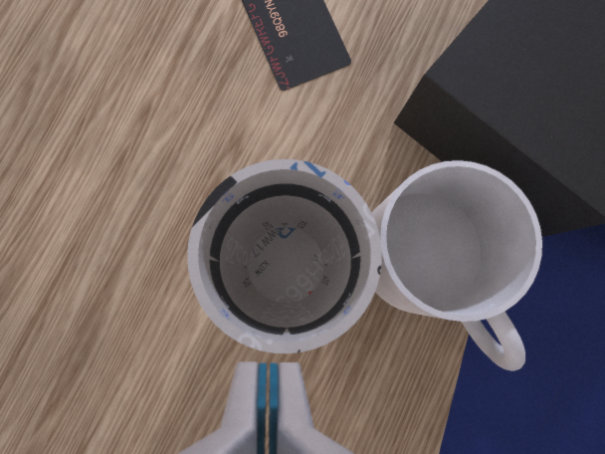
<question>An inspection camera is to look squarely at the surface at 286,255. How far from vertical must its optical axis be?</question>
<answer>0 degrees.</answer>
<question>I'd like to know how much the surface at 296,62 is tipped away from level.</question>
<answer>0 degrees.</answer>
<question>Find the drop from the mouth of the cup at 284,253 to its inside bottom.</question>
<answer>3.9 in.</answer>
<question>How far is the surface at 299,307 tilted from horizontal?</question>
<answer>73 degrees.</answer>
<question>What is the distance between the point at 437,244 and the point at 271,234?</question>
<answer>4.3 in.</answer>
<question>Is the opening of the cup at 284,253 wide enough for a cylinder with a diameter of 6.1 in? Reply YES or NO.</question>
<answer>NO.</answer>
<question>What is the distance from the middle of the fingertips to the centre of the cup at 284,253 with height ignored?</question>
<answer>1.7 in.</answer>
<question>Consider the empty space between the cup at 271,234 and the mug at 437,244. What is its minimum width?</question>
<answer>0.2 in.</answer>
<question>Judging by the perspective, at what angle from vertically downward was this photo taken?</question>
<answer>8 degrees.</answer>
